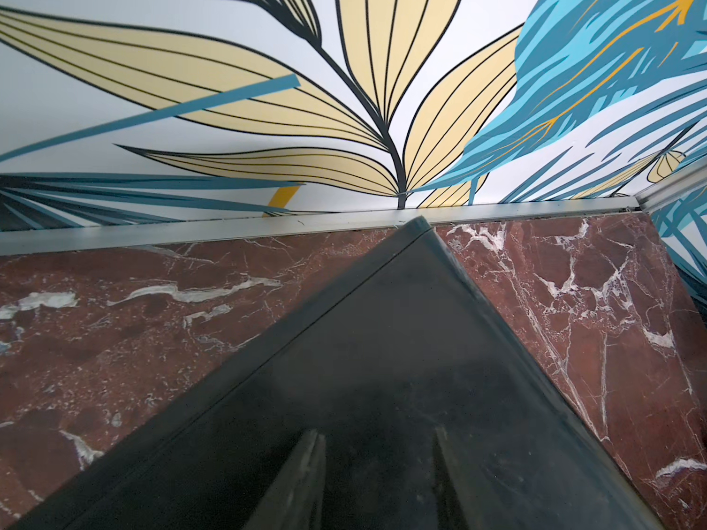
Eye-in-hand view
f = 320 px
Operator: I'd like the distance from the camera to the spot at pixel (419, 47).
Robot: About 20.9 cm
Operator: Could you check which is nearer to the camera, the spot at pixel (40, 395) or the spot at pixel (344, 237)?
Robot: The spot at pixel (40, 395)
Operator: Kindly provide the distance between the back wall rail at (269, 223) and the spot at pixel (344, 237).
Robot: About 7.9 cm
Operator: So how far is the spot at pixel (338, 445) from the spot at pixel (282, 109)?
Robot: About 20.9 cm
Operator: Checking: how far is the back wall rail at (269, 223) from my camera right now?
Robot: About 33.7 cm
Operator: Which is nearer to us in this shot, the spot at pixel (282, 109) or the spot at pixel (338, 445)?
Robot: The spot at pixel (338, 445)
